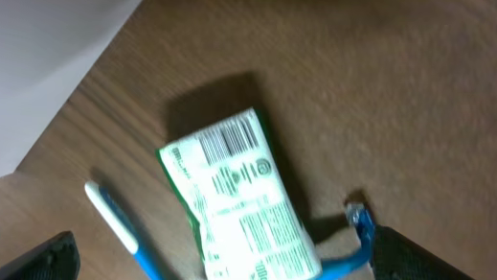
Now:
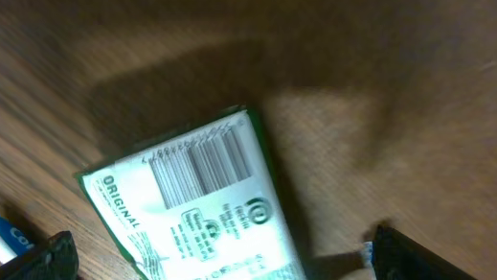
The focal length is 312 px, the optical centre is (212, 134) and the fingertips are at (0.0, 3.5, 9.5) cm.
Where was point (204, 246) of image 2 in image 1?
[231, 187]
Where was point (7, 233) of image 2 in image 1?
[105, 196]
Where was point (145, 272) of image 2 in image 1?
[194, 212]
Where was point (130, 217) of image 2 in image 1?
[187, 172]
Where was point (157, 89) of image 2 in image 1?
[202, 102]
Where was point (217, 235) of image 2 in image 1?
[238, 180]
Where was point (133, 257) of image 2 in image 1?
[187, 203]
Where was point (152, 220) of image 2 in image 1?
[201, 172]
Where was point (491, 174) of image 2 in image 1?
[430, 153]
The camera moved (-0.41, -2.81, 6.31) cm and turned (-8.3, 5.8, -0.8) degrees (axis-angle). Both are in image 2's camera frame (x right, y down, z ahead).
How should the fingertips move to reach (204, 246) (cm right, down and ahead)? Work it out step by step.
Same point in image 1: (231, 187)
Lens distortion: small
With the camera's turn undone = (231, 187) rotated by (8.3, -5.8, 0.8) degrees = (199, 141)
Parallax in y = 141 - 246 = -105 px
Pixels from centre = 141 - 134 = 7 px
Depth = (focal length * move down - pixels from centre * move ahead) / parallax = (312 * (-2.81) - 7 * 6.31) / (-105) = (-876.72 - 44.17) / (-105) = -920.89 / (-105) = 8.8 cm
Right of the camera = (x - centre x) * depth / focal length = (204 - 212) * 8.8 / 312 = -0.2 cm
Down from the camera = (y - centre y) * depth / focal length = (246 - 134) * 8.8 / 312 = 3.2 cm
Offset = (right, down, depth) - fingertips = (-0.2, 3.2, 8.8) - (0.0, 3.5, 9.5) = (-0.2, -0.3, -0.7) cm
Between the fingers? yes
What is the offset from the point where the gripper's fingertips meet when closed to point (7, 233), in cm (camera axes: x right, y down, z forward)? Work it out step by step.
Same point in image 1: (105, 196)
Lens distortion: small
With the camera's turn undone = (105, 196) rotated by (8.3, -5.8, 0.8) degrees = (70, 150)
Parallax in y = 150 - 233 = -83 px
Pixels from centre = 150 - 134 = 16 px
Depth = (focal length * move down - pixels from centre * move ahead) / parallax = (312 * (-2.81) - 16 * 6.31) / (-83) = (-876.72 - 100.96) / (-83) = -977.68 / (-83) = 11.8 cm
Right of the camera ~ -7.9 cm
Down from the camera ~ 3.8 cm
Offset = (right, down, depth) - fingertips = (-7.9, 3.8, 11.8) - (0.0, 3.5, 9.5) = (-7.9, 0.3, 2.3) cm
Between the fingers? no
